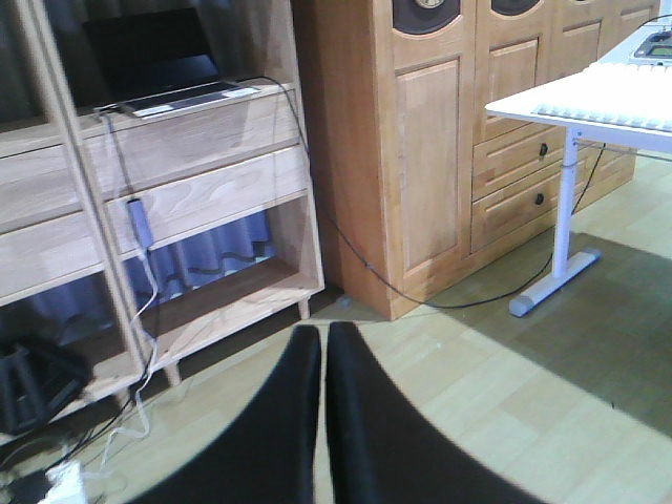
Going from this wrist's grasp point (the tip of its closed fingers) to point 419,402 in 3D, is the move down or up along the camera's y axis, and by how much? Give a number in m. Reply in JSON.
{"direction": "down", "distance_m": 0.403}

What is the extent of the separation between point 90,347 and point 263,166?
2.317 ft

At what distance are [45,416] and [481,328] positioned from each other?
120.2cm

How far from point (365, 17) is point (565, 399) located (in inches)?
42.17

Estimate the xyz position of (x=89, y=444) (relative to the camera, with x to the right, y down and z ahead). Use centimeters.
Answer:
(-59.8, 54.2, 134.1)

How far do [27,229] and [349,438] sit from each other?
1249 mm

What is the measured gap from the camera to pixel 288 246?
5.746 feet

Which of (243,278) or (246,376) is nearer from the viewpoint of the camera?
(246,376)

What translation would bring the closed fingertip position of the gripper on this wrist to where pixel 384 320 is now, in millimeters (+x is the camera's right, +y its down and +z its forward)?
(189, 250, 1522)

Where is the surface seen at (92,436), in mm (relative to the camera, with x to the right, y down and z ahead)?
(-601, 530, 1366)

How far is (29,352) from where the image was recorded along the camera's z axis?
4.190 ft

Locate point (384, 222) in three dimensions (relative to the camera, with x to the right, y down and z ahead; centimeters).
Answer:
(17.6, -2.9, 152.3)

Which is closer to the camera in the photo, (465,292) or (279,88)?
(279,88)

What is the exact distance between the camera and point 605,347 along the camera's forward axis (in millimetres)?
1475

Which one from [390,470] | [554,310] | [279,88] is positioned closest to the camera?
[390,470]

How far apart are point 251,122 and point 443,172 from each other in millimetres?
620

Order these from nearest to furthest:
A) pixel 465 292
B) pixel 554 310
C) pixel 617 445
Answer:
1. pixel 617 445
2. pixel 554 310
3. pixel 465 292

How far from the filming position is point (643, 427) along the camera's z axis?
121.4 cm

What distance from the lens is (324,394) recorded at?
10.6cm

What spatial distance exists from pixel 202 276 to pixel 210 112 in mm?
647

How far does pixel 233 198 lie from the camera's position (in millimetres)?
1400

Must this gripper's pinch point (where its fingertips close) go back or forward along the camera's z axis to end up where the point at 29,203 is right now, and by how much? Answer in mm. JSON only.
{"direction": "forward", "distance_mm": 1005}

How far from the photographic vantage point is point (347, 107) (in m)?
1.462

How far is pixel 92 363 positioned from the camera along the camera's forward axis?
1.397 m

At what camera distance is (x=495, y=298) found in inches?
68.41

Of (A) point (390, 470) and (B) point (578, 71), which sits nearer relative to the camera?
(A) point (390, 470)

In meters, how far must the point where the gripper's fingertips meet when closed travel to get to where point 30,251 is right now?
1.216
